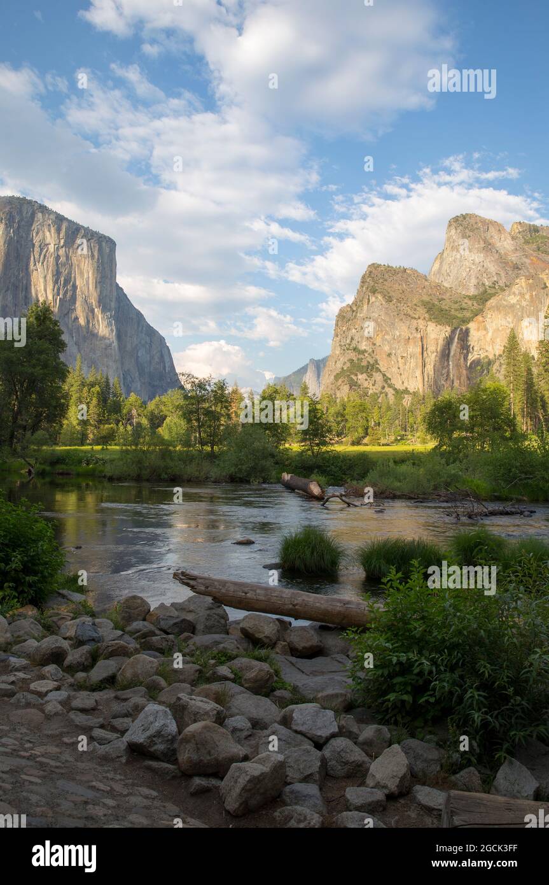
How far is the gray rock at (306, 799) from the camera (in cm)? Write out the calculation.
Endpoints: (282, 793), (326, 806)
Real size: about 36.1 cm
Size in pixels = sqrt((326 - 282)^2 + (806 - 793)^2) = 46 px
Focal length: about 580 px
Depth = focal length * real size / size in pixels = 580 * 36.1 / 46 = 455.2 cm
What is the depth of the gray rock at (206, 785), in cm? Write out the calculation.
Endpoints: (188, 786), (220, 786)
Real size: about 25.9 cm
Size in pixels = 220 - 188 = 32 px
Depth = focal length * real size / size in pixels = 580 * 25.9 / 32 = 469.4 cm
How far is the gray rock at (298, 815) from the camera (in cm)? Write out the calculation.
Endpoints: (273, 817), (322, 817)
Real size: about 36.0 cm
Size in pixels = 322 - 273 = 49 px
Depth = focal length * real size / size in pixels = 580 * 36.0 / 49 = 426.1 cm
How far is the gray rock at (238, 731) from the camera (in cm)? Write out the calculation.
Endpoints: (228, 718), (247, 738)
Real size: about 27.4 cm
Size in pixels = sqrt((247 - 228)^2 + (738 - 718)^2) = 28 px
Depth = focal length * real size / size in pixels = 580 * 27.4 / 28 = 567.6 cm
